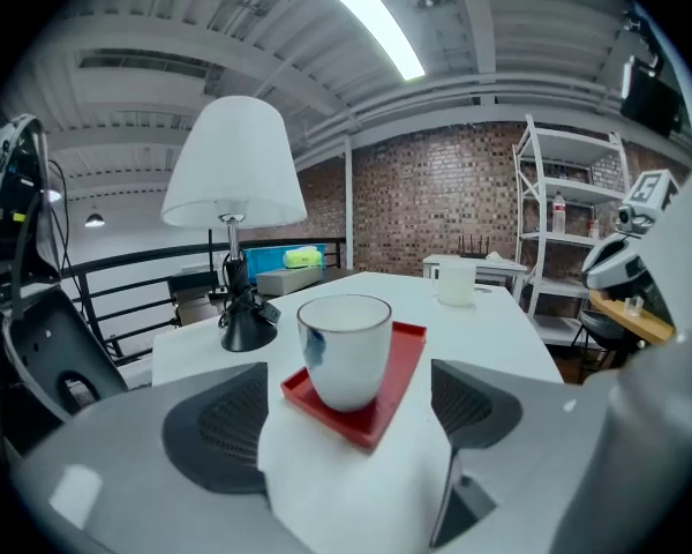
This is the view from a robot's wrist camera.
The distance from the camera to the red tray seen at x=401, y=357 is 0.21 metres.
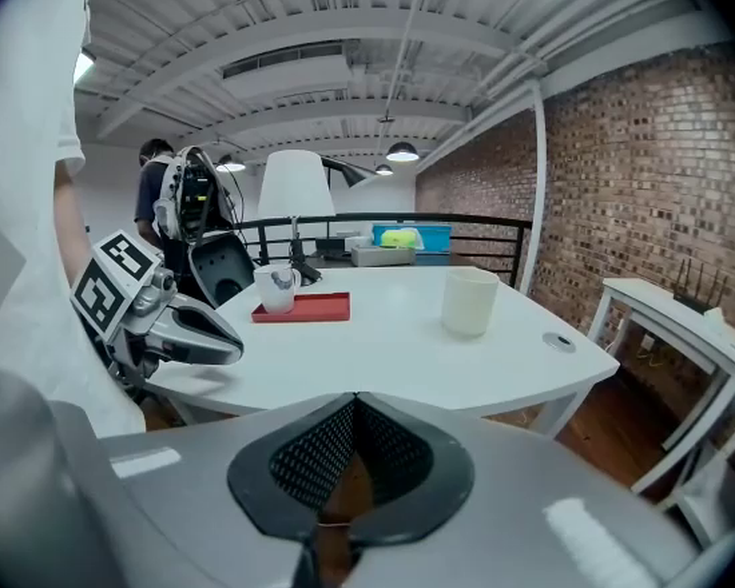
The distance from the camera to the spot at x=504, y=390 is 0.21 metres.
